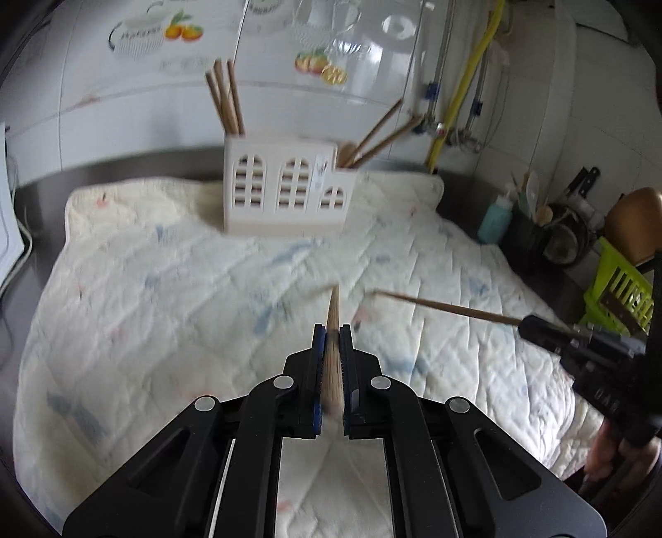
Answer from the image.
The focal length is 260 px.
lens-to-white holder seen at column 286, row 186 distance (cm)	32.7
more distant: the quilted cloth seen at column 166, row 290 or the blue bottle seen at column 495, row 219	blue bottle
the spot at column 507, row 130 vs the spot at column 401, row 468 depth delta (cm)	45.5
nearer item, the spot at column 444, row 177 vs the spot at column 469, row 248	spot at column 469, row 248
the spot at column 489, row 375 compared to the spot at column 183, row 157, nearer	spot at column 489, row 375
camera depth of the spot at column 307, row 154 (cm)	30.6
